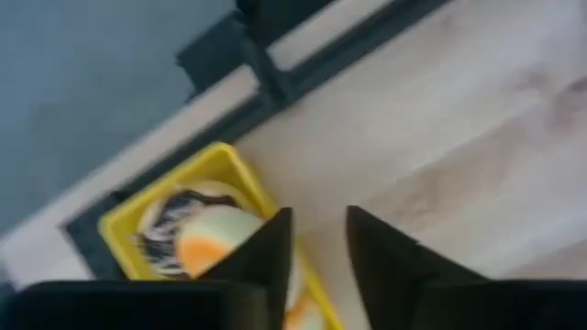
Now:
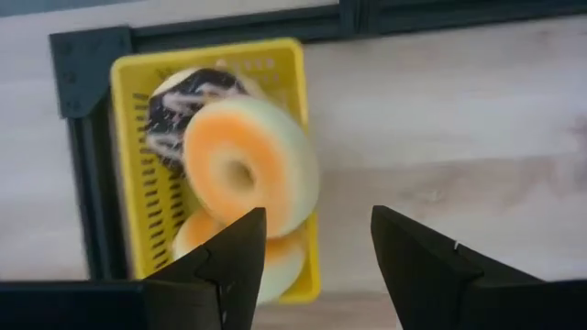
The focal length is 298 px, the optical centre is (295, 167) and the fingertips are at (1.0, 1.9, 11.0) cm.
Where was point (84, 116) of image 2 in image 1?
[110, 275]
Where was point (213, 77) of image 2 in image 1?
[177, 203]
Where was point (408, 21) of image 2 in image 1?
[320, 74]
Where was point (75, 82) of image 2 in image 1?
[93, 250]
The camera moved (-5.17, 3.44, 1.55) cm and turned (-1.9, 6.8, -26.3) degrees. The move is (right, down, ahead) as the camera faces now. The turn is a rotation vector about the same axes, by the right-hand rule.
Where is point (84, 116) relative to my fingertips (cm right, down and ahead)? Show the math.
In image 1: (110, 275)
Lens distortion: small
Without the rotation = (110, 275) rotated by (1.9, -6.8, 26.3) degrees = (29, 165)
Disparity in x = 29 - 84 = -55 px
Pixels from centre = 29 - 295 = -266 px
Depth = (focal length · move right - pixels from centre · move ahead) / disparity = (298 · (-5.17) - (-266) · 1.55) / (-55) = (-1540.66 - (-412.3)) / (-55) = -1128.36 / (-55) = 20.5 cm
Right of the camera ≈ -14.7 cm
Down from the camera ≈ -3.6 cm
From the fingertips = (right, down, depth) - fingertips = (-14.7, -3.6, 20.5) - (1.0, 1.9, 11.0) = (-15.7, -5.5, 9.5) cm
Between the fingers? no
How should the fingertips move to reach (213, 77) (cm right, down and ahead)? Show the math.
In image 1: (177, 203)
Lens distortion: small
Without the rotation = (177, 203) rotated by (1.9, -6.8, 26.3) degrees = (133, 128)
Disparity in x = 133 - 213 = -80 px
Pixels from centre = 133 - 295 = -162 px
Depth = (focal length · move right - pixels from centre · move ahead) / disparity = (298 · (-5.17) - (-162) · 1.55) / (-80) = (-1540.66 - (-251.1)) / (-80) = -1289.56 / (-80) = 16.1 cm
Right of the camera = (x - centre x) · depth / focal length = (213 - 295) · 16.1 / 298 = -4.4 cm
Down from the camera = (y - centre y) · depth / focal length = (77 - 167) · 16.1 / 298 = -4.9 cm
From the fingertips = (right, down, depth) - fingertips = (-4.4, -4.9, 16.1) - (1.0, 1.9, 11.0) = (-5.4, -6.8, 5.1) cm
Between the fingers? no
